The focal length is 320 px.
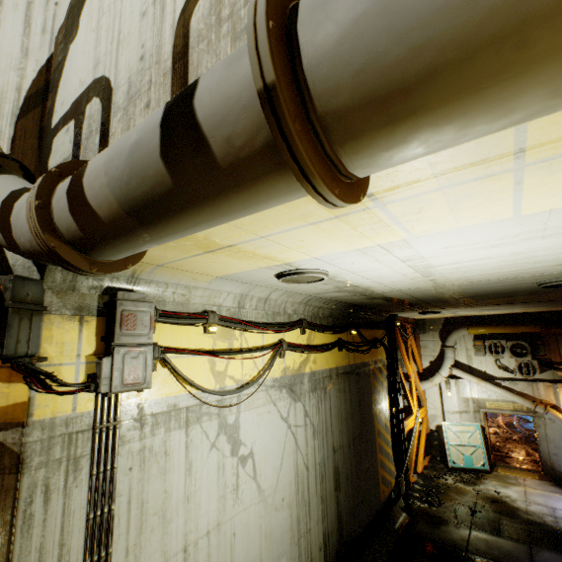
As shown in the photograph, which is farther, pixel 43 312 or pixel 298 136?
pixel 43 312

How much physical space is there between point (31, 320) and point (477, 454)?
1828 centimetres

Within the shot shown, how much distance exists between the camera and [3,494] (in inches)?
117

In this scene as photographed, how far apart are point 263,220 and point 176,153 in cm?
176

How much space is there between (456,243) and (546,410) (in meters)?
15.1

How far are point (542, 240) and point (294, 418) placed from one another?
5.47 meters

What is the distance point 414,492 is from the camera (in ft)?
41.3

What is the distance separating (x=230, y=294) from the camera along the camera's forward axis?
5.70 metres

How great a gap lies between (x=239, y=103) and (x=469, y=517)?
15005mm

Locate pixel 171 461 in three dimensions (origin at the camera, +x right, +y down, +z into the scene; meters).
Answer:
(-1.55, 2.54, 4.37)

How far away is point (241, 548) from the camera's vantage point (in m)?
5.22

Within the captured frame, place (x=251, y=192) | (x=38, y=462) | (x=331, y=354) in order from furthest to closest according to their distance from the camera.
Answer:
1. (x=331, y=354)
2. (x=38, y=462)
3. (x=251, y=192)

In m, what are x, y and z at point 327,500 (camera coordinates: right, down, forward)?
(1.10, 5.26, 7.63)

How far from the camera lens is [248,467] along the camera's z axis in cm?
560

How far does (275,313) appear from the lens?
6.89 m

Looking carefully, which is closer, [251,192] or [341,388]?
[251,192]

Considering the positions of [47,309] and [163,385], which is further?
[163,385]

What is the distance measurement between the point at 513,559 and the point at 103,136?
13.6m

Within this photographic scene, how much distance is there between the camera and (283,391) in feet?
22.2

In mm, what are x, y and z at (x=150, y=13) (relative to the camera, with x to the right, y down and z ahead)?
(-1050, -2145, 2493)

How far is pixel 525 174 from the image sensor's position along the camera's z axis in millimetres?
2159

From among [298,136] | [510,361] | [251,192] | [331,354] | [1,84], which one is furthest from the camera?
[510,361]

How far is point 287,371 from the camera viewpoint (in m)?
6.99
